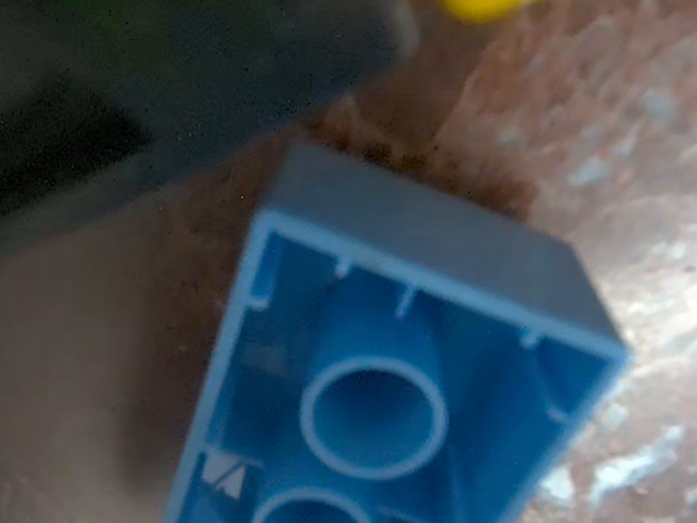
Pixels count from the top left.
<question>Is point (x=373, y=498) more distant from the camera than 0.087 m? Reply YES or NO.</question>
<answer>NO.</answer>
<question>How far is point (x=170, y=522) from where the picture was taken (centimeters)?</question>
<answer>6.6 cm.</answer>
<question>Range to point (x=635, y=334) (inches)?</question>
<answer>3.3 in.</answer>
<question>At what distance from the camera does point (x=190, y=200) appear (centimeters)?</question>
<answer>7.7 cm.</answer>
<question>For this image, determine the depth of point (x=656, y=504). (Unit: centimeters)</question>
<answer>9.4 cm.</answer>
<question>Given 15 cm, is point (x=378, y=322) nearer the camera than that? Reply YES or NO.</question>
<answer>YES.</answer>
